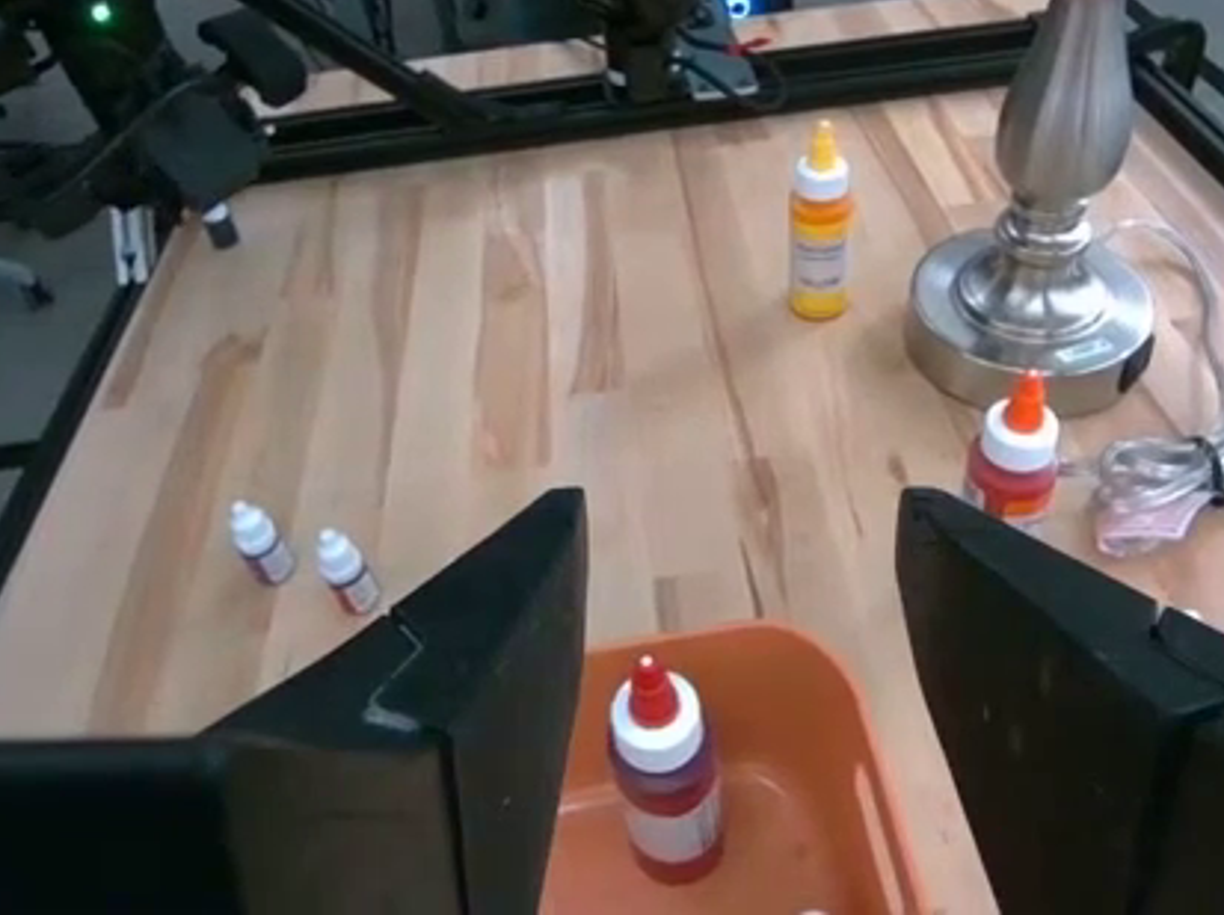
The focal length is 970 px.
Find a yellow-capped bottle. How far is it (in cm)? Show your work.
Pixel: (825, 205)
Opposite edges: (817, 318), (825, 123)
Size in the image = √((825 − 817)² + (318 − 123)²) = 195 px
Physical size ≈ 11.2 cm
Depth = focal length × physical size / size in the image = 970 × 11.2 / 195 = 55.7 cm
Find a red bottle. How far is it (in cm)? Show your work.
Pixel: (1015, 451)
Opposite edges: (982, 433), (1055, 457)
Size in the image = √((1055 − 982)² + (457 − 433)²) = 77 px
Physical size ≈ 2.8 cm
Depth = focal length × physical size / size in the image = 970 × 2.8 / 77 = 35.3 cm
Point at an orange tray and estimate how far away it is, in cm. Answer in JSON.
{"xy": [810, 815], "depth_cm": 35.2}
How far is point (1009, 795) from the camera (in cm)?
8.5
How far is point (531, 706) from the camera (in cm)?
7.8
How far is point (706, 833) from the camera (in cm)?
32.4
